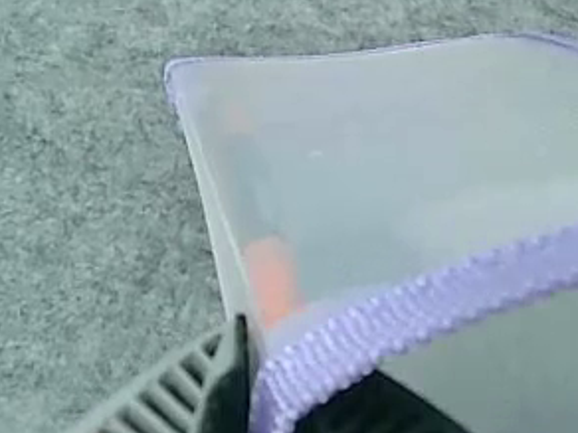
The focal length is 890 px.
What is the depth value of the spot at column 406, row 325? Use cm. Just the number.
Answer: 10.4
Please verify whether the lens is less than 60cm from the spot at column 103, row 224. True or false?
Answer: true
How far does the camera sit from the spot at column 177, row 202? Use cm. Just the number.
Answer: 28.5
Which one's further back, the spot at column 422, row 317 or the spot at column 507, row 335?
Answer: spot at column 507, row 335
